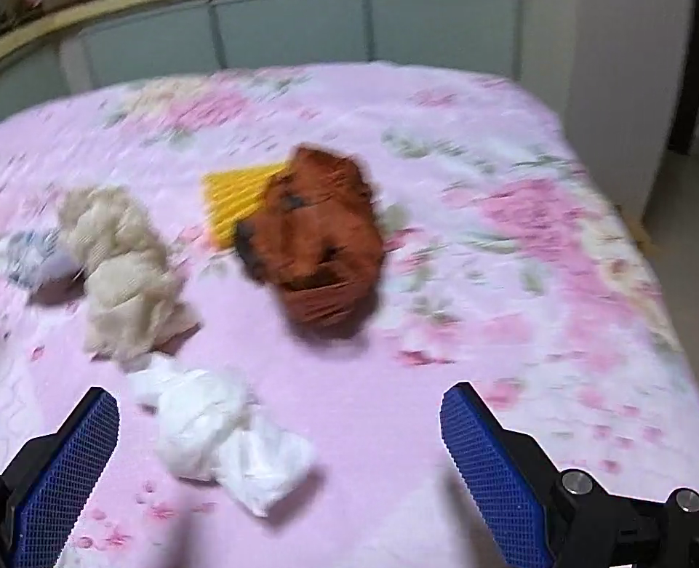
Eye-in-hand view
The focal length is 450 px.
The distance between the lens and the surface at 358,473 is 151 mm.
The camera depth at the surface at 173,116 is 371 mm.
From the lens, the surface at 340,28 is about 926 mm away.
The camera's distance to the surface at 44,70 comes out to 829 mm.
